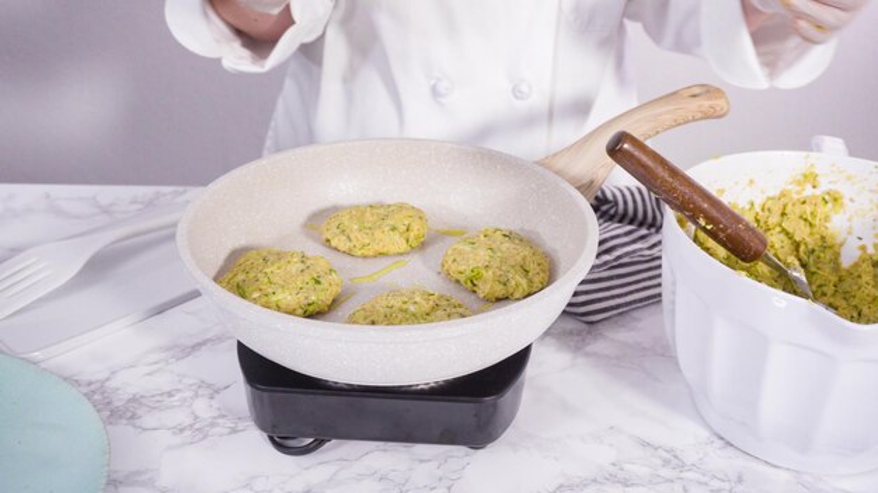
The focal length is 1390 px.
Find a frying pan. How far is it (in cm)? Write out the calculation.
Position in the image: (446, 203)
Endpoints: (202, 292), (724, 111)
Size in the image = √((724 - 202)² + (292 - 111)²) = 552 px
True size ≈ 39.3 cm
Distance from the camera = focal length · true size / size in the image = 1390 · 39.3 / 552 = 99.0 cm
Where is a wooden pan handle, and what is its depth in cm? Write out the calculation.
Position in the image: (638, 123)
Endpoints: (556, 172), (718, 88)
Size in the image = √((718 - 556)² + (172 - 88)²) = 182 px
True size ≈ 13.2 cm
Distance from the camera = focal length · true size / size in the image = 1390 · 13.2 / 182 = 100.8 cm
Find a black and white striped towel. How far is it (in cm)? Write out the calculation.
Position in the image: (622, 255)
Endpoints: (603, 318), (641, 186)
Size in the image = √((641 - 603)² + (318 - 186)²) = 137 px
True size ≈ 10.3 cm
Distance from the camera = focal length · true size / size in the image = 1390 · 10.3 / 137 = 104.5 cm
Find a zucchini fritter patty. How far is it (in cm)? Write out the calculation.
Position in the image: (408, 308)
Endpoints: (348, 315), (469, 308)
Size in the image = √((469 - 348)² + (315 - 308)²) = 121 px
True size ≈ 7.7 cm
Distance from the camera = focal length · true size / size in the image = 1390 · 7.7 / 121 = 88.5 cm
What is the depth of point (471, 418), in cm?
86.6
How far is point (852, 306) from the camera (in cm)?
92.9
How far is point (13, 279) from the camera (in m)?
1.015
